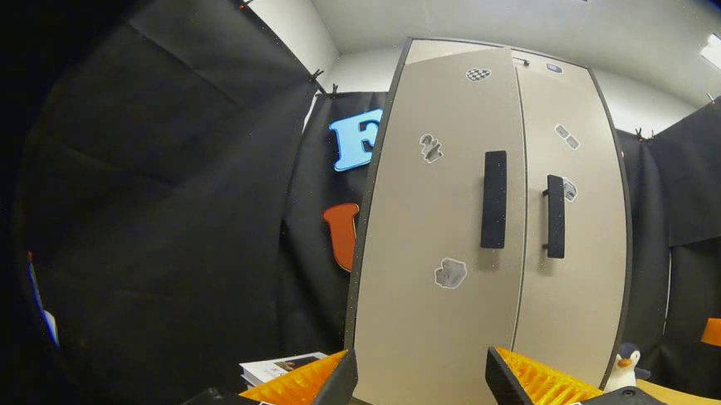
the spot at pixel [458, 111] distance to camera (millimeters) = 414
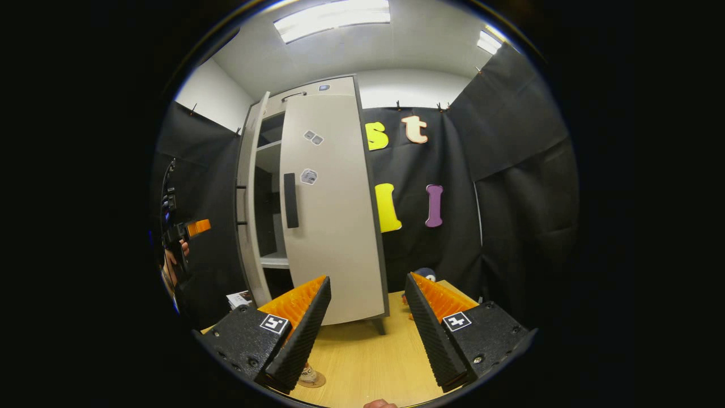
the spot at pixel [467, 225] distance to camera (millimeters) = 1016
